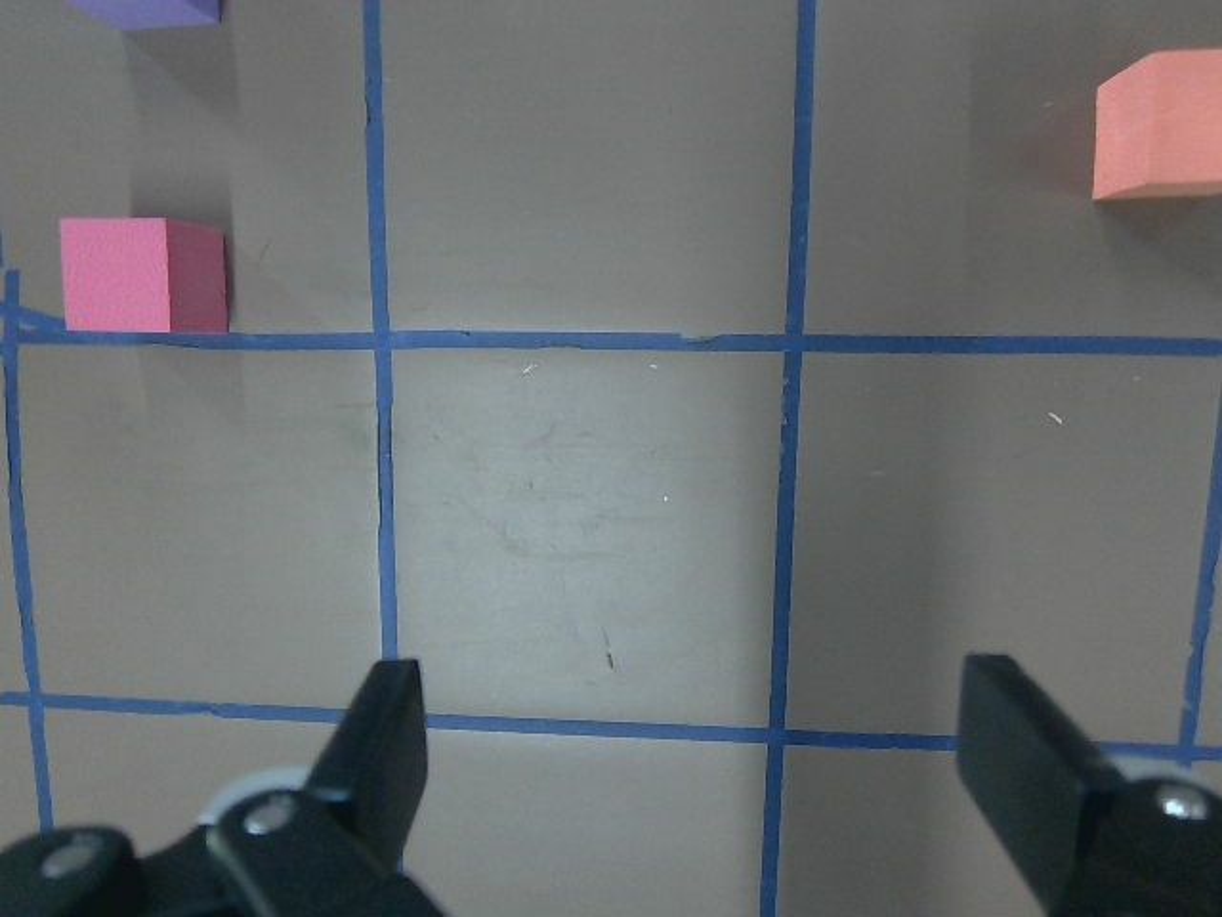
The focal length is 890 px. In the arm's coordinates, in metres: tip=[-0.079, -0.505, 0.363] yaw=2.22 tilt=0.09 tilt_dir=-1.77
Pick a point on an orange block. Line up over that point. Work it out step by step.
Orange block: pixel (1159, 106)
Going straight down, the gripper lands at: (700, 436)
Offset right in the picture ≈ 0.217 m
Offset up in the picture ≈ 0.163 m
Picture right, in the arm's axes = (cos(yaw), sin(yaw)) = (cos(2.22), sin(2.22)) = (-0.605, 0.797)
Picture up, in the arm's axes = (-sin(yaw), cos(yaw)) = (-0.797, -0.605)
Move = offset right * picture right + offset up * picture up = 0.217 * (-0.605, 0.797) + 0.163 * (-0.797, -0.605) = (-0.261, 0.074) m
Target = tip + move = (-0.079, -0.505) + (-0.261, 0.074) = (-0.340, -0.431) m
Distance to move = sqrt((-0.261)^2 + 0.074^2) = 0.271 m
Lined up to begin with (within 0.02 m)? 0.271 >= 0.02, so no
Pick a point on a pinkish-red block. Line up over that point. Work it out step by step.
Pinkish-red block: pixel (138, 272)
Going straight down, the gripper lands at: (700, 436)
Offset right in the picture ≈ -0.297 m
Offset up in the picture ≈ 0.096 m
Picture right, in the arm's axes = (cos(yaw), sin(yaw)) = (cos(2.22), sin(2.22)) = (-0.605, 0.797)
Picture up, in the arm's axes = (-sin(yaw), cos(yaw)) = (-0.797, -0.605)
Move = offset right * picture right + offset up * picture up = -0.297 * (-0.605, 0.797) + 0.096 * (-0.797, -0.605) = (0.103, -0.295) m
Target = tip + move = (-0.079, -0.505) + (0.103, -0.295) = (0.024, -0.800) m
Distance to move = sqrt(0.103^2 + (-0.295)^2) = 0.312 m
Lined up to begin with (within 0.02 m)? 0.312 >= 0.02, so no
